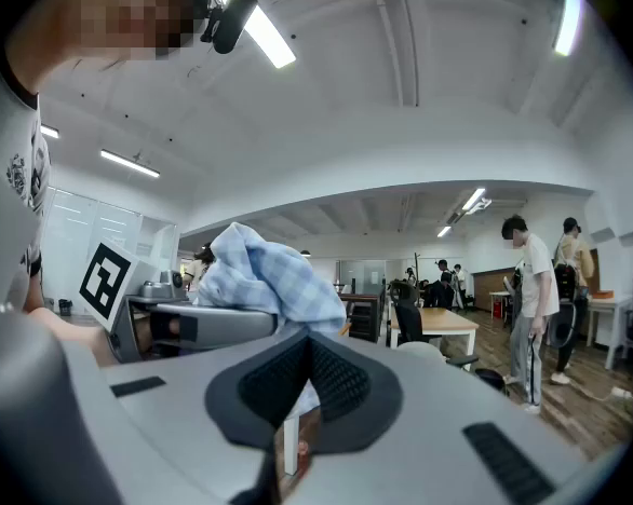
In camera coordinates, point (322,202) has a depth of 204 cm.
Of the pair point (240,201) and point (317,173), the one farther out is point (240,201).
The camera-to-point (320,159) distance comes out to 206 cm.
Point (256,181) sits 251 cm from the camera.
